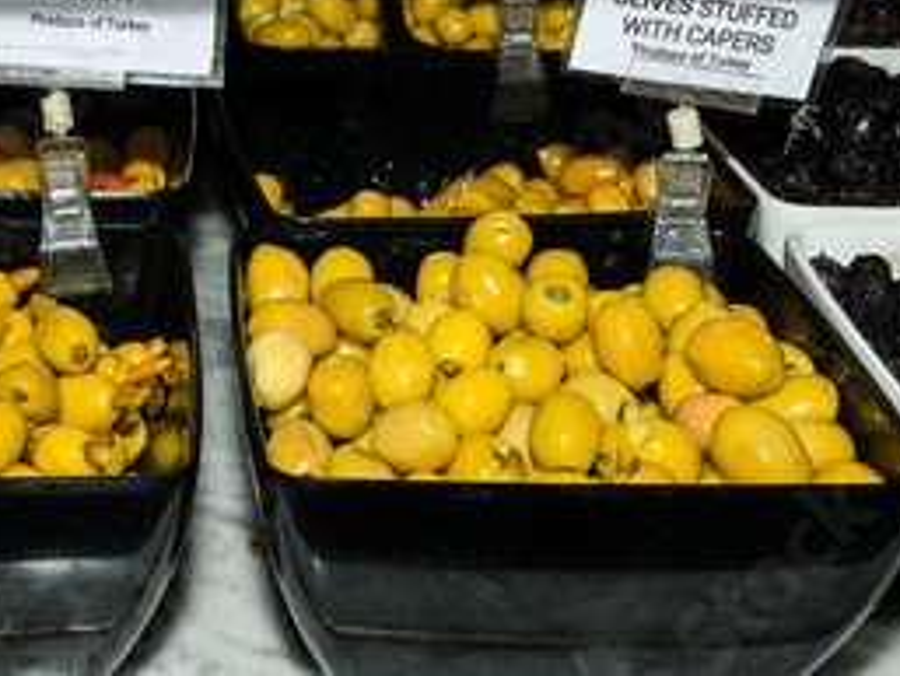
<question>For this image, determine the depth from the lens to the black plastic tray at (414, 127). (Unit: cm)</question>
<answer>Approximately 104.1 centimeters.</answer>
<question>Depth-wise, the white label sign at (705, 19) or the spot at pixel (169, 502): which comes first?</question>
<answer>The spot at pixel (169, 502).</answer>
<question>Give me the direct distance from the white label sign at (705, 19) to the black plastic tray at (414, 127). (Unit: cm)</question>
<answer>Approximately 18.9 centimeters.</answer>
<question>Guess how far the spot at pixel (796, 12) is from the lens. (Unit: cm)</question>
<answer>Approximately 87.2 centimeters.</answer>
